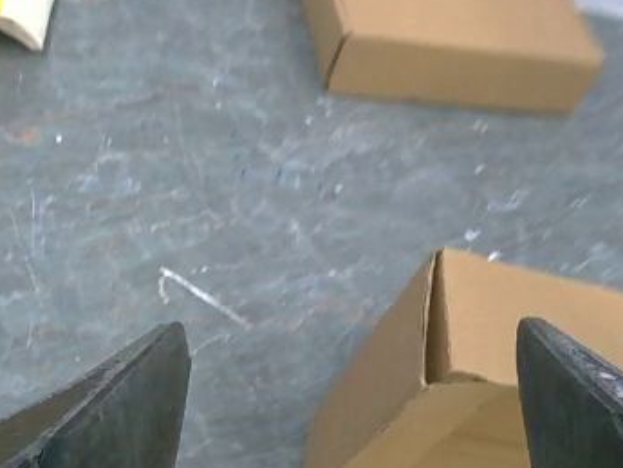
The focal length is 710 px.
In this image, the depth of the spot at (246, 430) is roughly 0.41 metres.
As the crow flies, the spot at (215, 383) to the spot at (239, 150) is 0.19 metres.
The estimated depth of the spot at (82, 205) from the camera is 0.47 metres.
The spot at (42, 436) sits 0.09 metres from the camera.
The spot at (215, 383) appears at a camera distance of 0.43 metres.
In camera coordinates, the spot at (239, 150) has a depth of 0.53 metres.
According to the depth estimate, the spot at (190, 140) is 0.53 metres from the camera.
